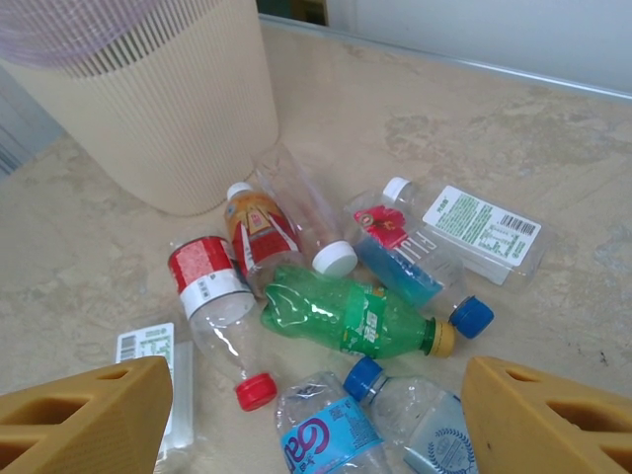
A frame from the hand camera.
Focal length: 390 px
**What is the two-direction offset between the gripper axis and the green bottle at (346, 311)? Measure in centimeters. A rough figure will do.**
right: 2 centimeters, down: 12 centimeters

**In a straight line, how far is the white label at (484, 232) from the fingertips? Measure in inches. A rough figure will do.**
12 inches

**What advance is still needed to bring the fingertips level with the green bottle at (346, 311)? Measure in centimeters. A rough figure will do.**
18 centimeters

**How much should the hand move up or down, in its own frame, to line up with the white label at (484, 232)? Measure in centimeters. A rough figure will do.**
down: 8 centimeters

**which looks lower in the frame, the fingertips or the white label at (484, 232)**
the fingertips

